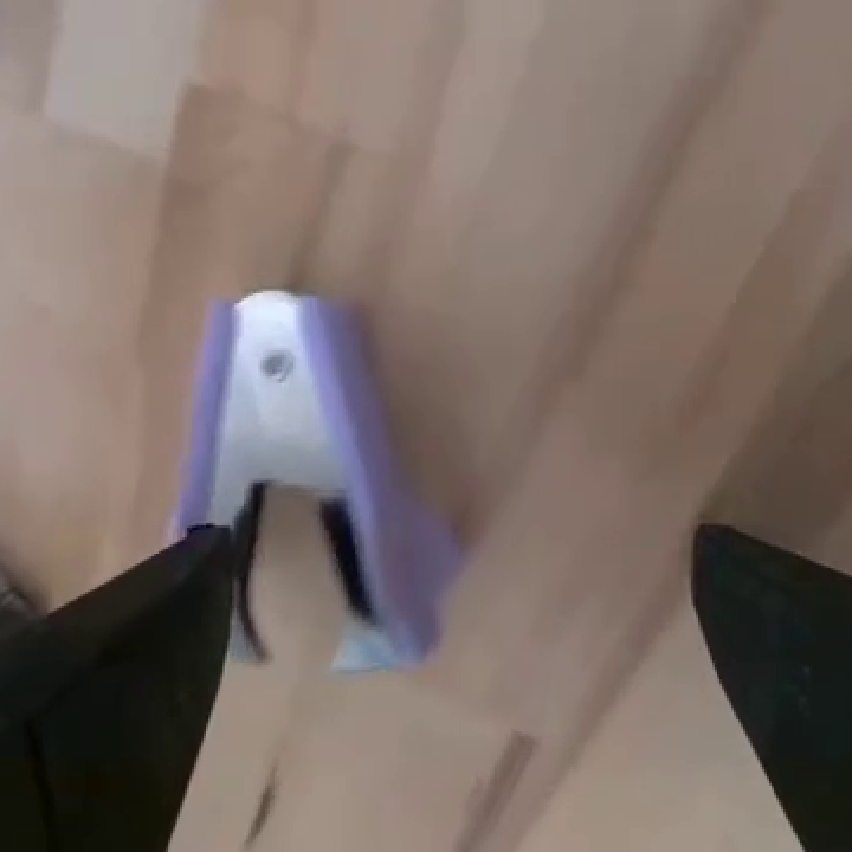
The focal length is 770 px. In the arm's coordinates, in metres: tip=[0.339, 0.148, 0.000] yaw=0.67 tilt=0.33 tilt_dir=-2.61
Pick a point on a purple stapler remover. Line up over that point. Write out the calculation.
Purple stapler remover: pixel (308, 483)
Where the gripper would land: (491, 532)
Error right in the picture ≈ -0.023 m
Error up in the picture ≈ 0.011 m
Picture right, in the arm's axes = (cos(yaw), sin(yaw)) = (cos(0.67), sin(0.67)) = (0.784, 0.621)
Picture up, in the arm's axes = (-sin(yaw), cos(yaw)) = (-0.621, 0.784)
Move = error right × picture right + error up × picture up = -0.023 × (0.784, 0.621) + 0.011 × (-0.621, 0.784) = (-0.025, -0.006) m
Target = tip + move = (0.339, 0.148) + (-0.025, -0.006) = (0.314, 0.142) m
Length of the move = √((-0.025)² + (-0.006)²) = 0.026 m
Lined up to begin with (within 0.02 m)? 0.026 ≥ 0.02, so no
